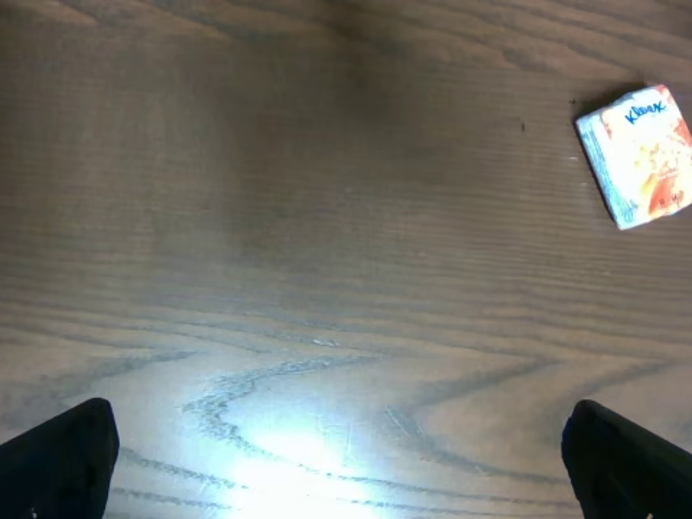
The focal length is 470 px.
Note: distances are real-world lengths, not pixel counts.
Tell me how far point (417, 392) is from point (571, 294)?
0.117m

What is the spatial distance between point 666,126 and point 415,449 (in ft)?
0.823

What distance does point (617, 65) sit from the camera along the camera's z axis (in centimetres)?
30.5

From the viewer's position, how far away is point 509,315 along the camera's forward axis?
29.4 centimetres

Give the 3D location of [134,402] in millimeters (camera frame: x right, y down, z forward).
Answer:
(-120, 81, 262)

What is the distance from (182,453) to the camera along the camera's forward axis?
26.5 centimetres

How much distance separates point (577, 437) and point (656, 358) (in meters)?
0.271

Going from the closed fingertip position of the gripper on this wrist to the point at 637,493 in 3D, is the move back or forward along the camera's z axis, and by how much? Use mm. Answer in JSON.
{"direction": "back", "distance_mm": 22}

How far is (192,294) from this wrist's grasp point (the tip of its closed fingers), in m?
0.192

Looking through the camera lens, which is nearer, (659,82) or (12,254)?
(12,254)

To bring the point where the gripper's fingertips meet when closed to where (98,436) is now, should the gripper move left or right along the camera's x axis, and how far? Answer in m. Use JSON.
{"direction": "left", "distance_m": 0.046}

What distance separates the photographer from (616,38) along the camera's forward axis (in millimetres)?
305

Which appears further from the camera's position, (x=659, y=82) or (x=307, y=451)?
(x=659, y=82)

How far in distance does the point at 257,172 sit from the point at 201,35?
0.279ft

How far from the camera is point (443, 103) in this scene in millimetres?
288

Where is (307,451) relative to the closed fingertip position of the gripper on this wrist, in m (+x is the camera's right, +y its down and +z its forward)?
(-0.020, 0.080, 0.180)

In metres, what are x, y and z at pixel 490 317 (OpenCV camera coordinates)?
(0.090, 0.036, 0.292)

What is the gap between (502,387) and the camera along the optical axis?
0.293 metres

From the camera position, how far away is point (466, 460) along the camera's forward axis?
0.949 feet

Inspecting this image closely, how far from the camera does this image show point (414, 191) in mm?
285

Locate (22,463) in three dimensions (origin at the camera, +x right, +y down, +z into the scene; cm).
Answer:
(-4.8, 3.1, 6.9)

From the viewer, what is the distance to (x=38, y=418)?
0.254 meters

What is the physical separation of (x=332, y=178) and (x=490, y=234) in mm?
104

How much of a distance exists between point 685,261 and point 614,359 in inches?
3.22

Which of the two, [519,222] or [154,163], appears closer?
[154,163]
